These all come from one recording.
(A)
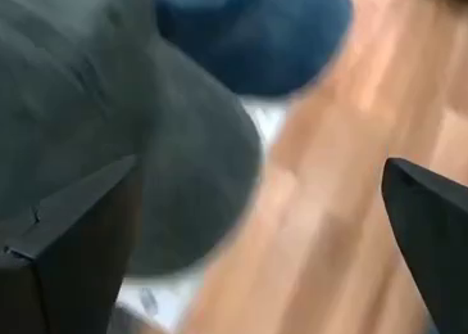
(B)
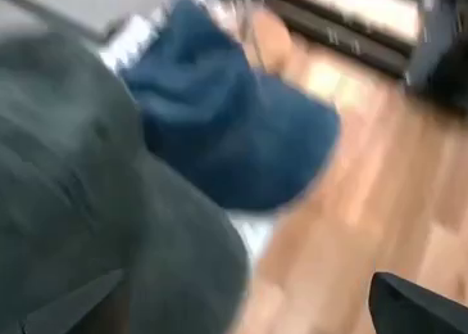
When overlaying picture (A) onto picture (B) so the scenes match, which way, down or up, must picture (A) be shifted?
down

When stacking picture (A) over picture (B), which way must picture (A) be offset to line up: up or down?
down

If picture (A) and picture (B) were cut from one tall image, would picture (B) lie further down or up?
up

